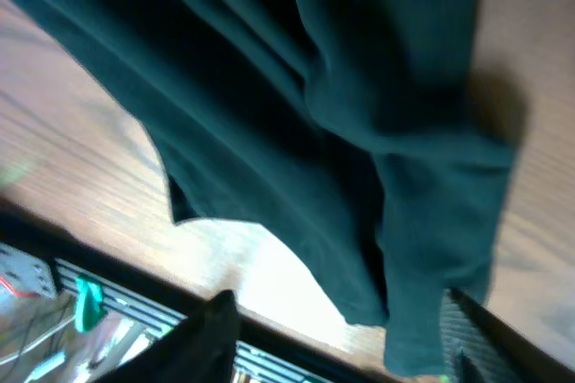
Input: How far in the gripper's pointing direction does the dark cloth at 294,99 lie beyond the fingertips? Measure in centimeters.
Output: 10.8 cm
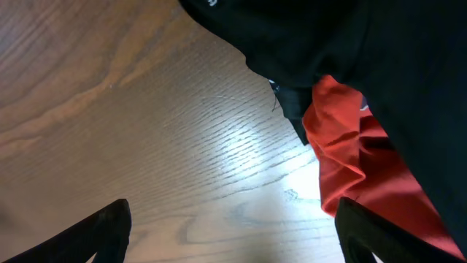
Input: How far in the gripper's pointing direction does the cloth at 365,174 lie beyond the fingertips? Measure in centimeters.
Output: 8.0 cm
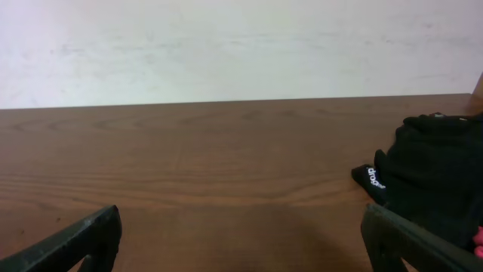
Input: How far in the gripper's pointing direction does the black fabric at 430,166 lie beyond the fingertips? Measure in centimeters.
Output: 19.1 cm
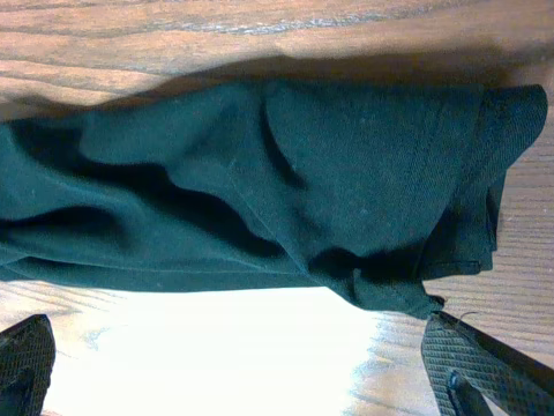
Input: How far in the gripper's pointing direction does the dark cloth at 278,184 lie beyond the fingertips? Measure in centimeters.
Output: 10.9 cm
